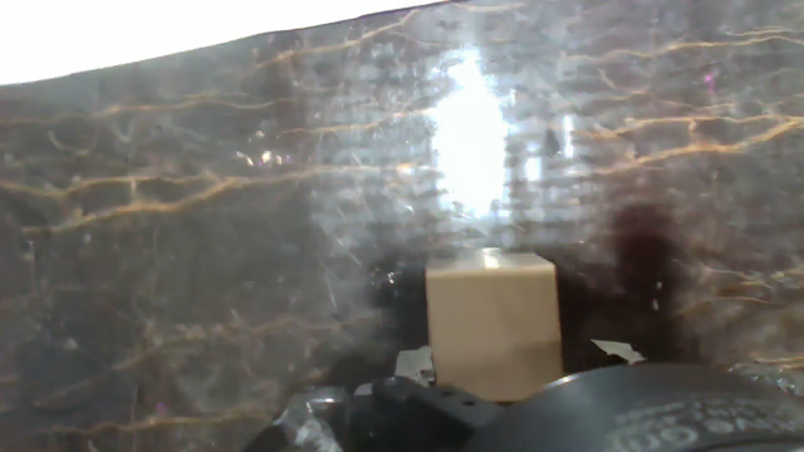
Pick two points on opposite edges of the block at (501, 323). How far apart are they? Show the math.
True span ≈ 4.1 cm
Edges: (429, 329), (559, 320)
Apparent span = √((559 − 429)² + (329 − 320)²) = 130 px
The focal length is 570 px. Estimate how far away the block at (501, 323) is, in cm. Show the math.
Distance = focal length × true span / apparent span = 570 × 4.1 / 130 = 18.0 cm
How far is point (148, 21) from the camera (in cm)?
25.5
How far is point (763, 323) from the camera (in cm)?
24.4
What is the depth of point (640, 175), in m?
0.245
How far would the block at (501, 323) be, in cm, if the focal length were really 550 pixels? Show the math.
Distance = focal length × true span / apparent span = 550 × 4.1 / 130 = 17.3 cm
